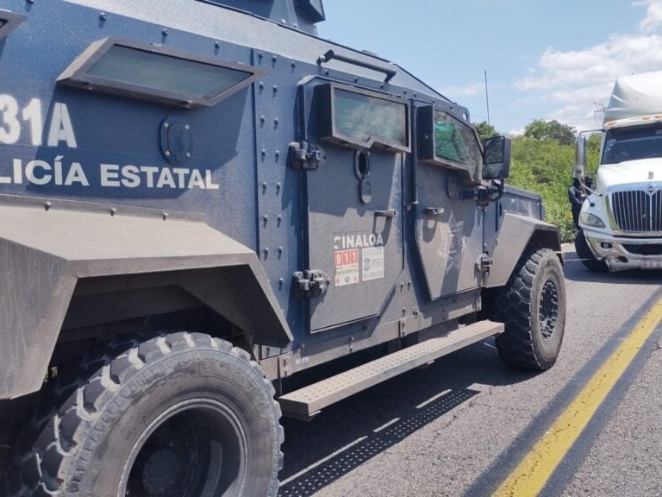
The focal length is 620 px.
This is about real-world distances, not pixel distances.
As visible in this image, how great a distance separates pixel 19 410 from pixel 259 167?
148 centimetres

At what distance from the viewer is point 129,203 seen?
8.43ft

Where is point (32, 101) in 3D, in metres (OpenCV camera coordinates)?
(-1.07, -0.53, 2.30)

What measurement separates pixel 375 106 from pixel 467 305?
1.92 m

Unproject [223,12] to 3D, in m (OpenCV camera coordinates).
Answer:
(-0.53, -1.16, 3.11)

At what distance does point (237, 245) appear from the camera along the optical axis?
274 centimetres

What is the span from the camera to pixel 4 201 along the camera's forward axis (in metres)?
2.19

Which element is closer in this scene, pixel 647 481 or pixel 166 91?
pixel 166 91

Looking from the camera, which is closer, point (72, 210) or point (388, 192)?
point (72, 210)

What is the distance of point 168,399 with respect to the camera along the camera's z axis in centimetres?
232

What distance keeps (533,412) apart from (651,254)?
7343 mm

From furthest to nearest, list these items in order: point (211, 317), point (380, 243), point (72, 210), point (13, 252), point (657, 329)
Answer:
1. point (657, 329)
2. point (380, 243)
3. point (211, 317)
4. point (72, 210)
5. point (13, 252)

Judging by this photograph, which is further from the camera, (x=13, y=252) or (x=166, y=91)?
(x=166, y=91)

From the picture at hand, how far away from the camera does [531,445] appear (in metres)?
3.86

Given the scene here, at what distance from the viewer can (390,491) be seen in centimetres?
335

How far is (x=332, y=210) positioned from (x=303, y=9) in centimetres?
181

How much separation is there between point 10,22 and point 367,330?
2.42 metres

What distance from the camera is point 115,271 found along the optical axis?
2.13 meters

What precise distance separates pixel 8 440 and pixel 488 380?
3884 mm

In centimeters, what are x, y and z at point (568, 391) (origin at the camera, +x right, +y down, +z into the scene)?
(189, 114, 485)

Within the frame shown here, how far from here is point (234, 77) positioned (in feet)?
9.43

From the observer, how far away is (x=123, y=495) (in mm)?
2201

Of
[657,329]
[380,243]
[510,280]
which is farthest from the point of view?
[657,329]
